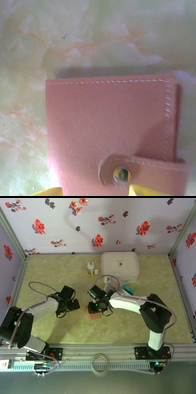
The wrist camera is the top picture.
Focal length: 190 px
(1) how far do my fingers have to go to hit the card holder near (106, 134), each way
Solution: right 0.6 cm, up 1.7 cm, forward 2.9 cm
